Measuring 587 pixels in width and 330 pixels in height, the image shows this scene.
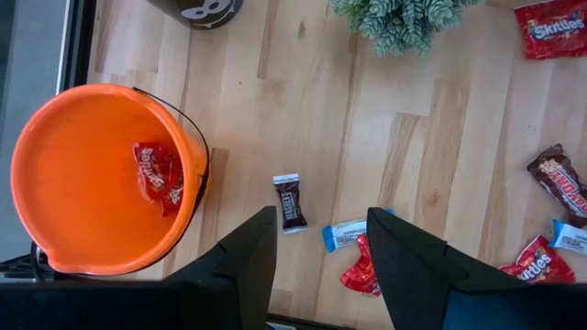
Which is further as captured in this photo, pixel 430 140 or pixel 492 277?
pixel 430 140

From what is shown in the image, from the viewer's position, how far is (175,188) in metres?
0.353

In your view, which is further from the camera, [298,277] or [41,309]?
[298,277]

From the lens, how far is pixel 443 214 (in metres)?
0.366

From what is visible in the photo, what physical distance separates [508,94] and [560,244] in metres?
0.186

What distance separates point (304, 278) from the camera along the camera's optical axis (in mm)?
381

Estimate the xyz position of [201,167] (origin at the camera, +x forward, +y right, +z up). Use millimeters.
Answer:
(281, -90, 1)

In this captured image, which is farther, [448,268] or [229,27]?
[229,27]

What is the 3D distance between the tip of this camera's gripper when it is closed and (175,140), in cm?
18.5

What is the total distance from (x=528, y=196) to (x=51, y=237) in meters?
0.513

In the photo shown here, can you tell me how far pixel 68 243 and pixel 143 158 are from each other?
122 millimetres

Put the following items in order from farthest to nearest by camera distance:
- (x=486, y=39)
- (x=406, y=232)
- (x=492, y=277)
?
(x=486, y=39) → (x=406, y=232) → (x=492, y=277)

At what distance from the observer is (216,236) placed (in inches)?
15.25

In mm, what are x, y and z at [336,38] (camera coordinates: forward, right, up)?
(368, 50, 162)

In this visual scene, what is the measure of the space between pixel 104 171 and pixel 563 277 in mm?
555

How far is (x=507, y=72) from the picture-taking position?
354mm

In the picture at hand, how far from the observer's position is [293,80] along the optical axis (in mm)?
374

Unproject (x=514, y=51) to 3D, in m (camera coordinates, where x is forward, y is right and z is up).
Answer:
(0.352, 0.261, 0.139)

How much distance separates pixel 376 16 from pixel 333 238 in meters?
0.246

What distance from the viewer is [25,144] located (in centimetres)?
26.1

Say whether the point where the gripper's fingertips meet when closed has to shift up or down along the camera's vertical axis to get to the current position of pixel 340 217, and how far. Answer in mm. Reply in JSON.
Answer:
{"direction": "down", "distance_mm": 44}

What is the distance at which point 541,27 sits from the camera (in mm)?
344

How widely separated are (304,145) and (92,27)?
0.320 m

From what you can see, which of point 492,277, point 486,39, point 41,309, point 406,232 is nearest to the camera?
point 41,309

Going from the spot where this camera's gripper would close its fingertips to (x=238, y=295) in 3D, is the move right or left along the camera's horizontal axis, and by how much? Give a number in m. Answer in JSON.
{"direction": "left", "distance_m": 0.021}

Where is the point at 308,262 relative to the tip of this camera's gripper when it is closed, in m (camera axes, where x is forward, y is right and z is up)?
(0.270, 0.006, -0.102)

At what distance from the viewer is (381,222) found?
0.091 meters
